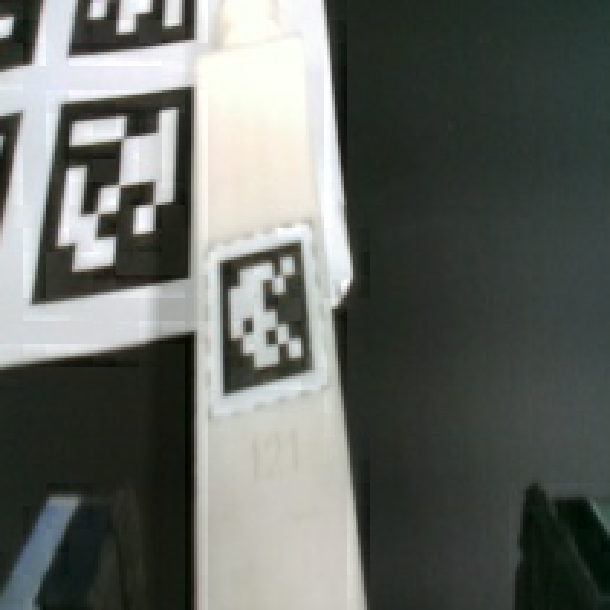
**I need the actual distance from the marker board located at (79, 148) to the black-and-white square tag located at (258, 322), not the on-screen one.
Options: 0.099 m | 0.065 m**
0.099 m

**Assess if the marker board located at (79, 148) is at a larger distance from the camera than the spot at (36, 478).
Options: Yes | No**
Yes

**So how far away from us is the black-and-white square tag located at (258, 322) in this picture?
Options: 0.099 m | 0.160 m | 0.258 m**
0.099 m

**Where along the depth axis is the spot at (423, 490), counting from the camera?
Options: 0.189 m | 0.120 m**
0.120 m

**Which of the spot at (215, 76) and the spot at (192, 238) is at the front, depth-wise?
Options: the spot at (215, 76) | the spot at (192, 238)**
the spot at (215, 76)

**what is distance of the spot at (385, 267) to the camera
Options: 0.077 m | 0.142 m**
0.142 m

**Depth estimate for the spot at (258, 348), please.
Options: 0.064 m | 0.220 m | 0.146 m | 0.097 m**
0.097 m

